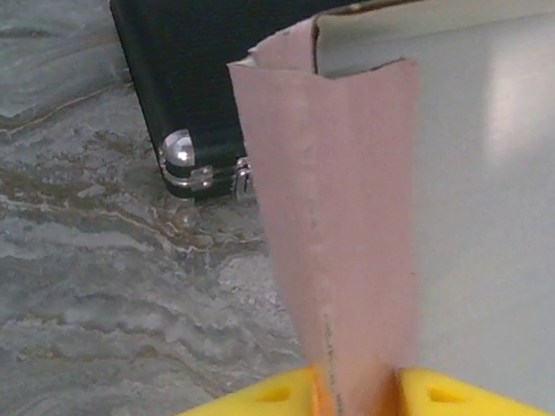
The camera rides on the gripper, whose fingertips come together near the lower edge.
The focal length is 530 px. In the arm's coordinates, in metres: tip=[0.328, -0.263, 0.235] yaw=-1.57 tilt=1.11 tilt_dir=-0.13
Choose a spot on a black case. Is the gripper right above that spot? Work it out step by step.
Black case: at (193, 4)
Spot straight below the gripper: (358, 398)
Offset right in the picture: about -0.083 m
Offset up in the picture: about 0.298 m
Picture right, in the arm's axes = (cos(yaw), sin(yaw)) = (cos(-1.57), sin(-1.57)) = (0.001, -1.000)
Picture up, in the arm's axes = (-sin(yaw), cos(yaw)) = (1.000, 0.001)
Move = offset right * picture right + offset up * picture up = -0.083 * (0.001, -1.000) + 0.298 * (1.000, 0.001) = (0.298, 0.083) m
New position = tip + move = (0.328, -0.263) + (0.298, 0.083) = (0.626, -0.180) m
Distance to move = sqrt(0.298^2 + 0.083^2) = 0.309 m
Lined up (within 0.02 m)? 0.309 >= 0.02, so no
